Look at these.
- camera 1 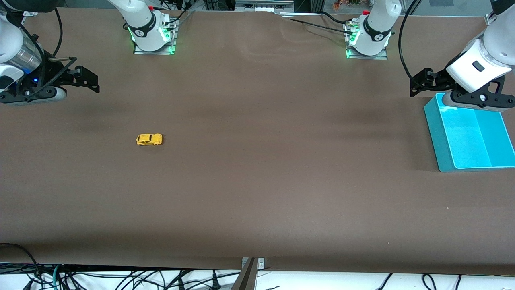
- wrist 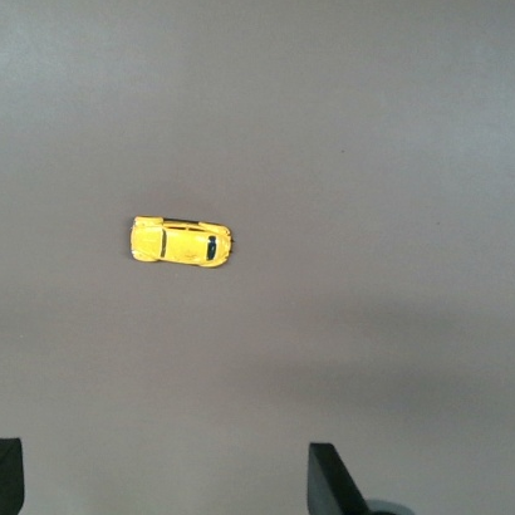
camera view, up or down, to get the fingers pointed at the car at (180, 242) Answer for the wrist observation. up
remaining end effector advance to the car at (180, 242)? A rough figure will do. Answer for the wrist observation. around 342mm
